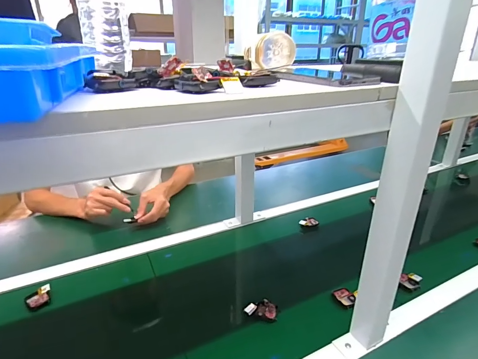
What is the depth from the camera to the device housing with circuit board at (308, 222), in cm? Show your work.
Opposite edges: (298, 223), (319, 223)
Real span parallel to the image plane ≈ 5.9 cm
Apparent span = 319 - 298 = 21 px
Focal length ≈ 310 px
Distance from the camera = focal length * real span / apparent span = 310 * 5.9 / 21 = 87.1 cm
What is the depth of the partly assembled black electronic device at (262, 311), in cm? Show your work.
Opposite edges: (243, 308), (276, 317)
Real span parallel to the image plane ≈ 6.6 cm
Apparent span = sqrt((276 - 243)^2 + (317 - 308)^2) = 34 px
Distance from the camera = focal length * real span / apparent span = 310 * 6.6 / 34 = 60.2 cm
